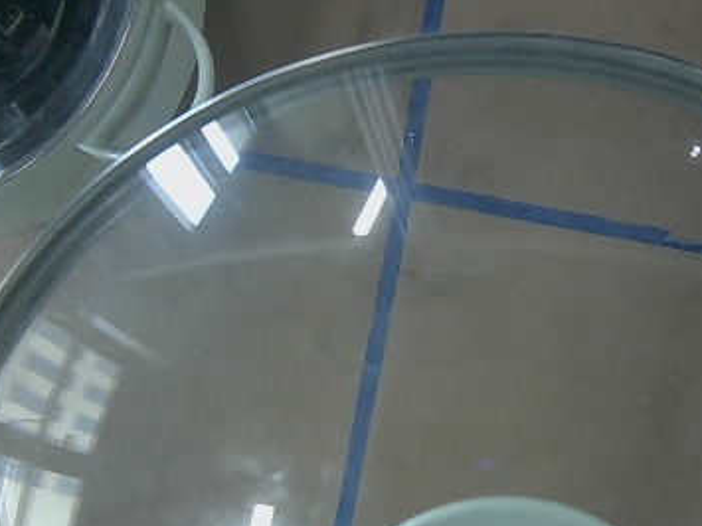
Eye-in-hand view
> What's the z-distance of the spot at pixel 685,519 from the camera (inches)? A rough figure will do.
20 in.
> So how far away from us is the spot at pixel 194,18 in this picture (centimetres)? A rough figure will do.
45 cm.
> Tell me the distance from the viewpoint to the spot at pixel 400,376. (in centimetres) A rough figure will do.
49 cm.
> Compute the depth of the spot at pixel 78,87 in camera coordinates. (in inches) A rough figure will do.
15 in.
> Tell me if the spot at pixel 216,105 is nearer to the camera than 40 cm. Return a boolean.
True
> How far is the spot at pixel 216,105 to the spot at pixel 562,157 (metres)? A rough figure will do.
0.33 m.
